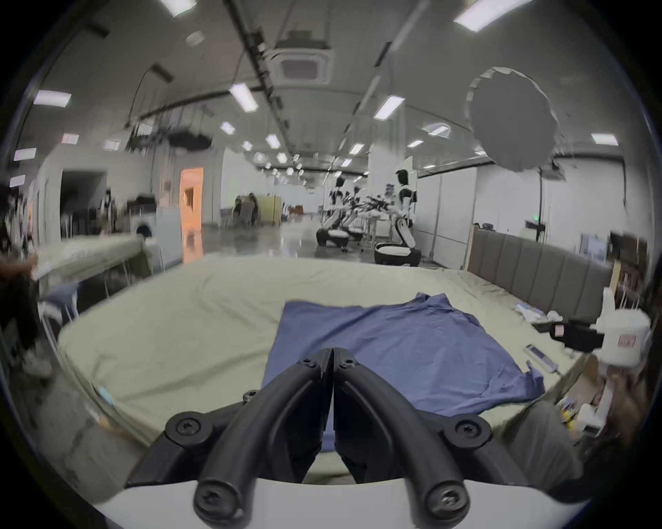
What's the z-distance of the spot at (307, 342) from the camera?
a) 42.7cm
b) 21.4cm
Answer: a)
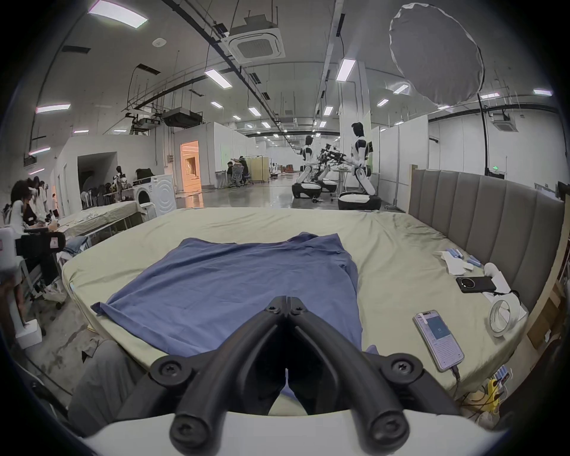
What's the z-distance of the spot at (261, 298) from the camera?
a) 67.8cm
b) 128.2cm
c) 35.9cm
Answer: c)
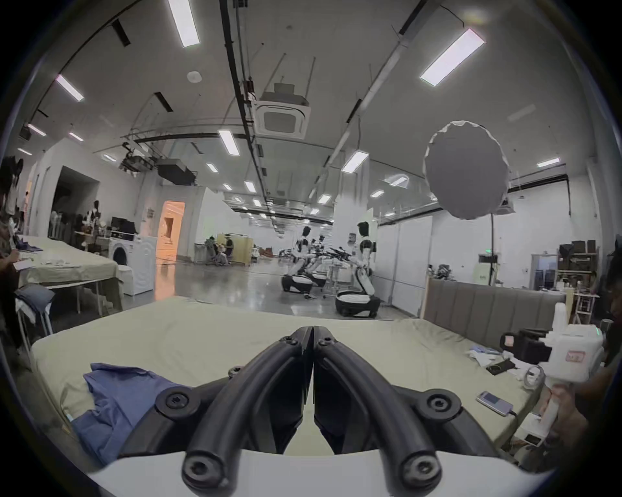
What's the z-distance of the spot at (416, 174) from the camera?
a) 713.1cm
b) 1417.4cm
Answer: a)
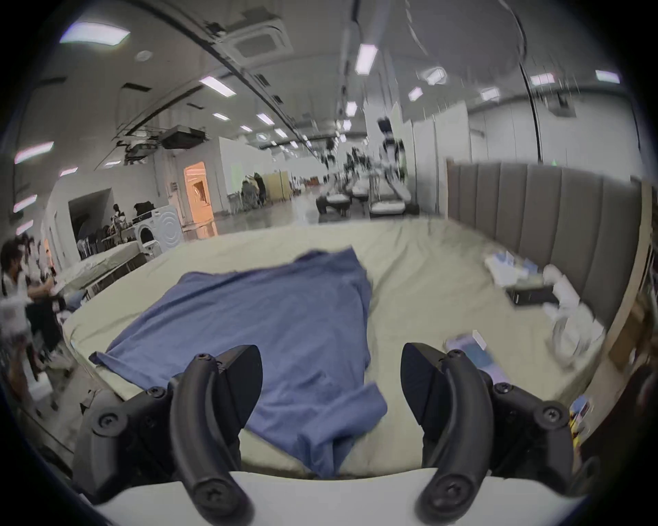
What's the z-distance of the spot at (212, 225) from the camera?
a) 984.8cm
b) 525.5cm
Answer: b)
